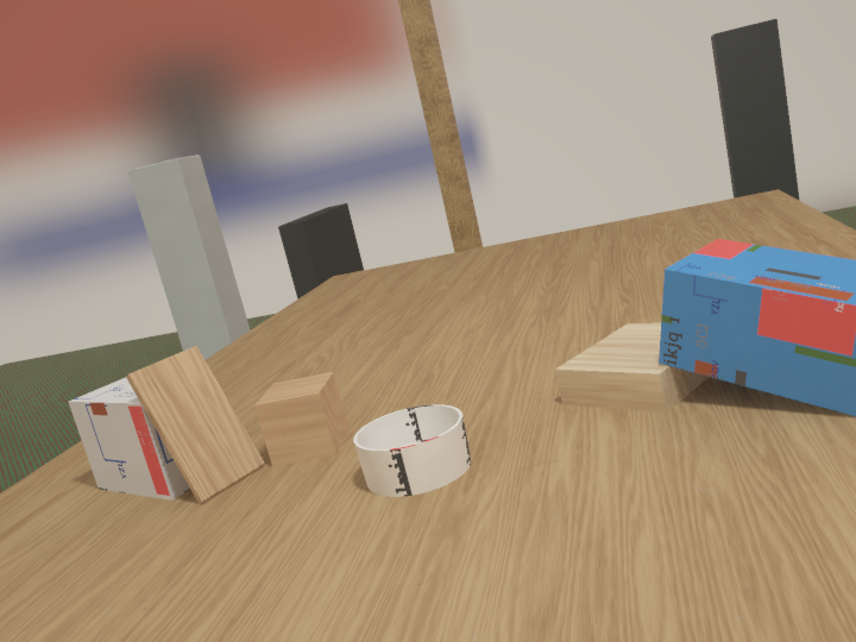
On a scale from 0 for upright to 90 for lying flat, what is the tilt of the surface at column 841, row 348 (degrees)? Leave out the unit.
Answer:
0
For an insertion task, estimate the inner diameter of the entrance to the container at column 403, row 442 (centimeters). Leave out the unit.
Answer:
4.8
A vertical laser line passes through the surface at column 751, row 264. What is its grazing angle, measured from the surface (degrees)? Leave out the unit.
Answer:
76
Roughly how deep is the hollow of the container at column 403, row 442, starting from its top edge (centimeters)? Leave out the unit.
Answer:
1.7
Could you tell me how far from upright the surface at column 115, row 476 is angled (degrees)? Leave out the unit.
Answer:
0
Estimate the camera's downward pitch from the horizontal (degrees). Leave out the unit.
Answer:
13
